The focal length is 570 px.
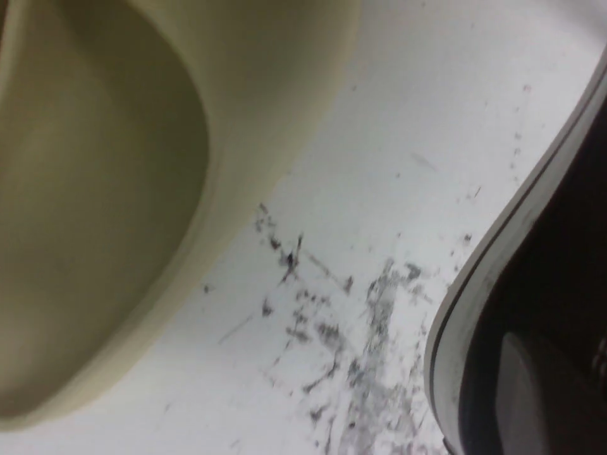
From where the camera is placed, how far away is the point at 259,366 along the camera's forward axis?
25.1 cm

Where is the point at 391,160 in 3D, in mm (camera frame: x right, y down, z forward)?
(41, -31, 266)

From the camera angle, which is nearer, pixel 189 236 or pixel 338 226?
pixel 189 236

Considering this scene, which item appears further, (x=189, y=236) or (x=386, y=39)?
(x=386, y=39)

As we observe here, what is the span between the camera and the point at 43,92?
0.209 meters

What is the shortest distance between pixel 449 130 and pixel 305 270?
9.5 centimetres

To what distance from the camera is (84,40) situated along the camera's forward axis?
0.208 meters

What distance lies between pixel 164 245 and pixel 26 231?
0.169ft

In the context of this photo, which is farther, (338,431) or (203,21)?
(338,431)

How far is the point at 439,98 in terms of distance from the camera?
271 mm

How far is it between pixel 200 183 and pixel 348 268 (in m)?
0.082

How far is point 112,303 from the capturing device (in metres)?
0.219

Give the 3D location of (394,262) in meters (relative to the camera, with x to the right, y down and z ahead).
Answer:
(0.042, 0.016, 0.262)

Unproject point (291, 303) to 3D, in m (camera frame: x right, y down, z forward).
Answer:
(-0.005, 0.034, 0.255)

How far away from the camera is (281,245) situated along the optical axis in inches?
10.11

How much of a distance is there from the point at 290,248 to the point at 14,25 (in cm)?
13.5

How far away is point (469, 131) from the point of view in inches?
10.67

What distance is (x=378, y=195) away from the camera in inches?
10.37

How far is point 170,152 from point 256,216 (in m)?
0.052

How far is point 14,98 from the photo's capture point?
8.01 inches

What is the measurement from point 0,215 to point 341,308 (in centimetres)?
14.2
